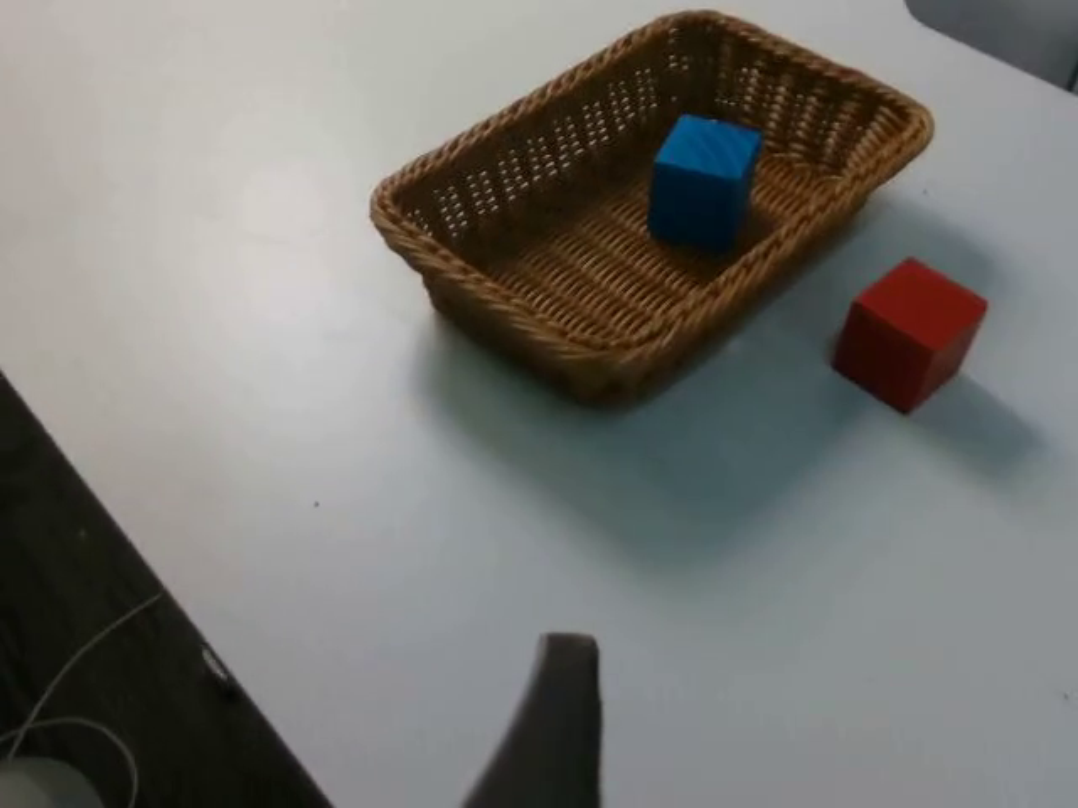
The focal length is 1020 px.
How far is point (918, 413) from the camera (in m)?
0.538
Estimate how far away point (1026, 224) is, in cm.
63.7
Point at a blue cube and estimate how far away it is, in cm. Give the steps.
Location: (704, 164)
Edges: (689, 245), (714, 121)
Size in the image = sqrt((714 - 689)^2 + (245 - 121)^2) = 126 px
Actual size: about 7.1 cm
Distance from the camera = focal length * actual size / size in the image = 1020 * 7.1 / 126 = 57.5 cm
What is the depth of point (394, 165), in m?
0.679
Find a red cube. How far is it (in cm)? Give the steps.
Location: (912, 327)
Edges: (872, 393), (940, 275)
Size in the image = sqrt((940 - 872)^2 + (393 - 275)^2) = 136 px
Actual size: about 6.8 cm
Distance from the camera = focal length * actual size / size in the image = 1020 * 6.8 / 136 = 51.0 cm
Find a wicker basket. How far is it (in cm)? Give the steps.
Location: (517, 219)
Edges: (566, 73), (759, 300)
Size in the image = sqrt((759 - 566)^2 + (300 - 73)^2) = 298 px
Actual size: about 18.4 cm
Distance from the camera = focal length * actual size / size in the image = 1020 * 18.4 / 298 = 63.0 cm
